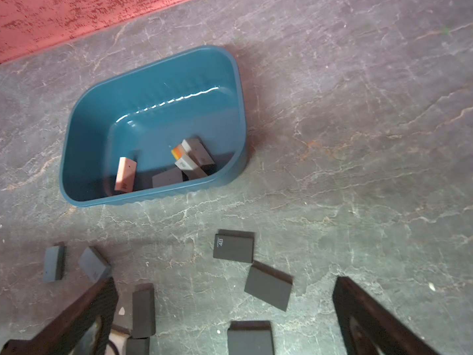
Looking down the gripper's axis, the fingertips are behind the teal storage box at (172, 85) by 27.1 cm.
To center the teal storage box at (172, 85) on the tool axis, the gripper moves 7.7 cm to the left and 4.2 cm up.
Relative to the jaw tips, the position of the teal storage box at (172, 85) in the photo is higher.
